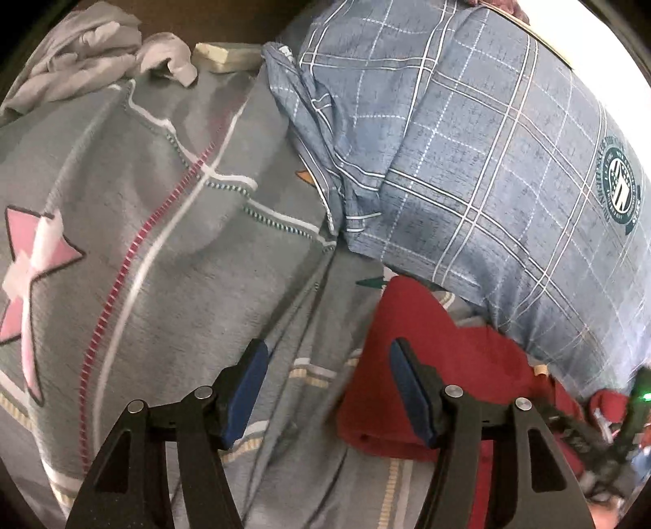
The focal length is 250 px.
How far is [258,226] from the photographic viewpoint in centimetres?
16.6

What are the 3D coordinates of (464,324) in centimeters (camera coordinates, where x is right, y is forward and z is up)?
(14.7, 23.9, -5.1)

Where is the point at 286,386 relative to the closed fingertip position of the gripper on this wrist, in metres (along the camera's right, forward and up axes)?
(-0.023, 0.015, -0.033)

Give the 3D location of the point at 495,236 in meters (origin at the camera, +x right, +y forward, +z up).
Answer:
(0.168, 0.210, 0.038)

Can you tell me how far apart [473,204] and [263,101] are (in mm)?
211

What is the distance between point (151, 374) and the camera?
95 millimetres

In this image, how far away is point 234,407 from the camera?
0.242 ft

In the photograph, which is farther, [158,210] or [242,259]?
[242,259]

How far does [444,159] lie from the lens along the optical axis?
0.210 meters

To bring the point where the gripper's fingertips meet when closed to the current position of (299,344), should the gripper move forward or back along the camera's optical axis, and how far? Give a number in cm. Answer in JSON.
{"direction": "forward", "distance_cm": 4.4}

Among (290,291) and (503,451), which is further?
(290,291)

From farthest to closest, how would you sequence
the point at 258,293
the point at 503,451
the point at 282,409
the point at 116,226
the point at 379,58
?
the point at 379,58 → the point at 258,293 → the point at 282,409 → the point at 116,226 → the point at 503,451

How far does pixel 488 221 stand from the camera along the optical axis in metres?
0.208

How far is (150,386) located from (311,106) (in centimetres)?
23.3

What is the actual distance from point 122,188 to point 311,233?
0.151 m

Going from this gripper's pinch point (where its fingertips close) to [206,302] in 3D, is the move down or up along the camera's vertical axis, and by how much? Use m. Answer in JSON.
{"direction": "up", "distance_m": 0.020}

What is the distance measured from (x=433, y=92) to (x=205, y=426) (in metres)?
0.305

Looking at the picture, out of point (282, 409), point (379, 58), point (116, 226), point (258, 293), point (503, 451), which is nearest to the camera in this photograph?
point (503, 451)

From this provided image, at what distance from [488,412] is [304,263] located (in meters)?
0.165

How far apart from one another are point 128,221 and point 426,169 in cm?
24.2

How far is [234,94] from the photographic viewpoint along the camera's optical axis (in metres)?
0.162

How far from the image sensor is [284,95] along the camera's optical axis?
0.178m

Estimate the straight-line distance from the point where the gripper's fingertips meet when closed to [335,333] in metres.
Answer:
0.066

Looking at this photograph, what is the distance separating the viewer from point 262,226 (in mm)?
168

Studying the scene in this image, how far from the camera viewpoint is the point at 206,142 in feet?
0.454

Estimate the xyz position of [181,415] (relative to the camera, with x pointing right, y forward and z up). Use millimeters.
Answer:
(-45, 63, -44)
